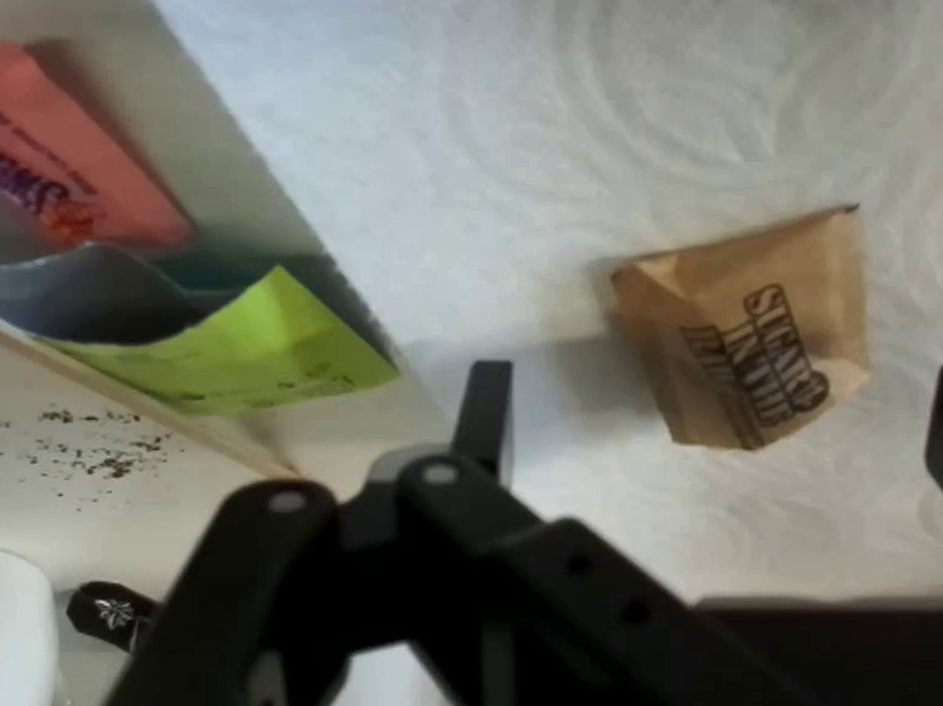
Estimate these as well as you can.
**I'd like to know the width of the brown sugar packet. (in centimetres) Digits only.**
4.4

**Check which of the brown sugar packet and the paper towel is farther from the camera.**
brown sugar packet

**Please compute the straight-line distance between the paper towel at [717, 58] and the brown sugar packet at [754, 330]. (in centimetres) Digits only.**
5.1

